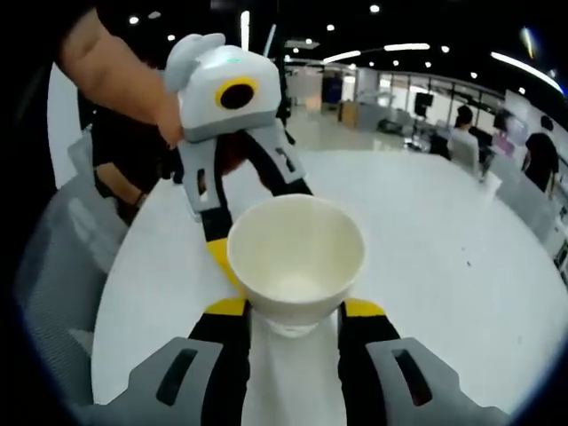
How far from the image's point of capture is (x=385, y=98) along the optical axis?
499.1cm

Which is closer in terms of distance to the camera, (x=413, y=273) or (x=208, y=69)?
(x=208, y=69)

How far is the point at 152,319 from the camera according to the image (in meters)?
0.172

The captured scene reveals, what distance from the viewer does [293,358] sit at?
6.32 inches

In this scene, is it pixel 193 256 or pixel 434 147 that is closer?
pixel 193 256

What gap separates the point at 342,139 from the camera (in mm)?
4106

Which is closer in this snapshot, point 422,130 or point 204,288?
point 204,288

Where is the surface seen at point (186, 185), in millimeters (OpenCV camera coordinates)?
(-93, -26, 147)

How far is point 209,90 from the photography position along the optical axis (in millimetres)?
106

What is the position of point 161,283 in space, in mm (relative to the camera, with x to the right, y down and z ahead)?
(-193, 100, 217)

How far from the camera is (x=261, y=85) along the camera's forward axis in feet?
0.403

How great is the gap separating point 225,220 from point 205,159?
5.9cm

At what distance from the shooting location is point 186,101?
0.362 ft

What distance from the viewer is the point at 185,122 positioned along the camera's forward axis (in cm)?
12.2

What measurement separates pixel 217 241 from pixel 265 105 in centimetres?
12.5

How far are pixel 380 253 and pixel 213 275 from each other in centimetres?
25.6

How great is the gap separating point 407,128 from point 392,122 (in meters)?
0.574

